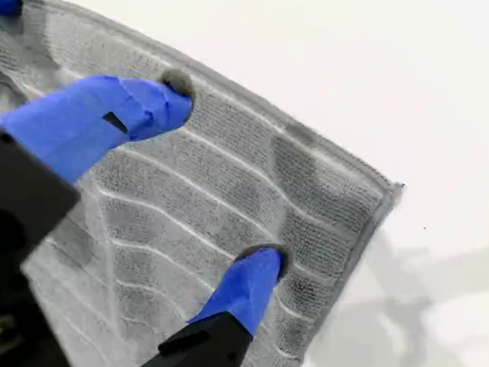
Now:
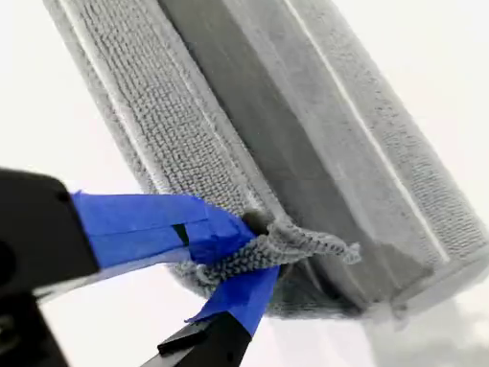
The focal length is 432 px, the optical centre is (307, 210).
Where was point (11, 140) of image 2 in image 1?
out of view
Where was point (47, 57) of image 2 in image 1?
out of view
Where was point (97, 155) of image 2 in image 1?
out of view
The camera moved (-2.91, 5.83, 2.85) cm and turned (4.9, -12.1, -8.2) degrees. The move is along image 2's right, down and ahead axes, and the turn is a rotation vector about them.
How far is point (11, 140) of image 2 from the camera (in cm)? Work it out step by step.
Match in image 1: out of view, so can't triangulate
Depth by eye ≈ 35.4 cm
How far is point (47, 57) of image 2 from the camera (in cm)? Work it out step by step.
Match in image 1: out of view, so can't triangulate
Depth by eye ≈ 33.2 cm
